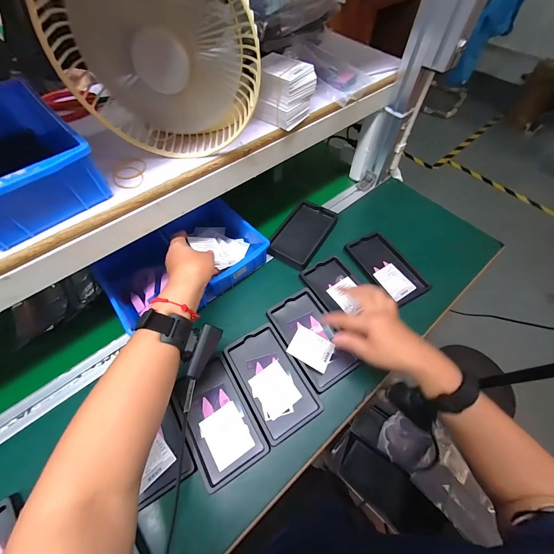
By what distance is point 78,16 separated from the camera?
232 mm

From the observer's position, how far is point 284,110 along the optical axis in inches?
13.79

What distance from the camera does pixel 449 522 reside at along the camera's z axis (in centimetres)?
47.9

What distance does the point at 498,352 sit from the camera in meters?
1.039

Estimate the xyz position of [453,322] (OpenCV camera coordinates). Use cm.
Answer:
(79.9, 20.6, 117.3)

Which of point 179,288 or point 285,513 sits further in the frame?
point 285,513

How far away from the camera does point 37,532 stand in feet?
0.604

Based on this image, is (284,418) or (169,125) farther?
(284,418)

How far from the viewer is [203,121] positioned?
340 mm

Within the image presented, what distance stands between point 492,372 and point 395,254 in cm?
97.3

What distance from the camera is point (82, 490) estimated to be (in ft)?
0.658

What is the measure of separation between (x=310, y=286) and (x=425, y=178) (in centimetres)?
186.1

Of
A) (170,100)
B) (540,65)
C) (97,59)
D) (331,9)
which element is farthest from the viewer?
(540,65)

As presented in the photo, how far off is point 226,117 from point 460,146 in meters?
2.272

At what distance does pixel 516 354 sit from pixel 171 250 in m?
1.252

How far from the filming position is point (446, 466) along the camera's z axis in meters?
0.518

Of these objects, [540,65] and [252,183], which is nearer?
[252,183]

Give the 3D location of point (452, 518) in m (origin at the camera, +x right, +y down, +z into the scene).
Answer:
(0.328, 0.452, 0.484)

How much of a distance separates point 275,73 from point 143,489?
550 mm

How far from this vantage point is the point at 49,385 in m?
0.404

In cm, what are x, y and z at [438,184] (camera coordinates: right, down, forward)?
(115.0, -65.5, 184.0)

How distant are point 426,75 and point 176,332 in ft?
1.954

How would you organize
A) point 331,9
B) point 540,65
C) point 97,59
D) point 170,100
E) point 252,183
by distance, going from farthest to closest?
point 540,65
point 252,183
point 331,9
point 170,100
point 97,59
